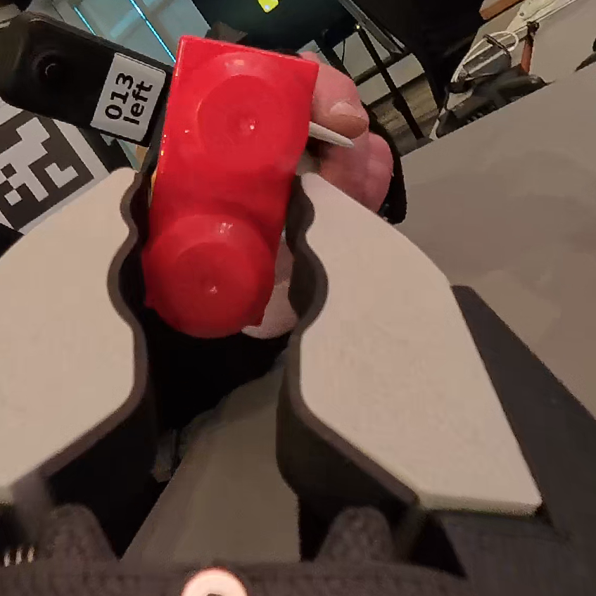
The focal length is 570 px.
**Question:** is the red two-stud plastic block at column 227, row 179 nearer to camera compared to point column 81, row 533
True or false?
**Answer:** False

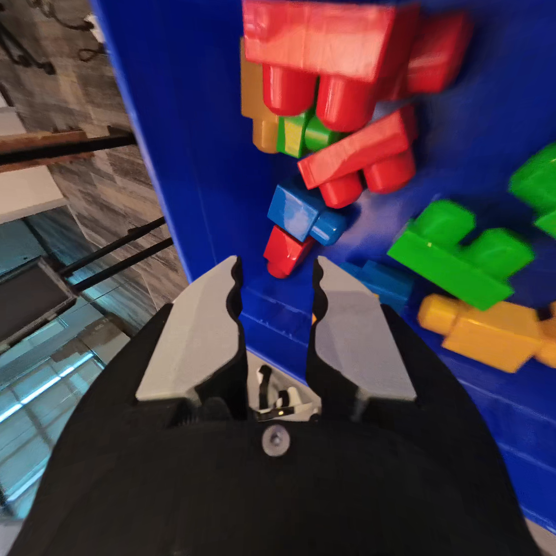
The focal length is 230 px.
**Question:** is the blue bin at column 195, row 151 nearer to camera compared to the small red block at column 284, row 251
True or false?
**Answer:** True

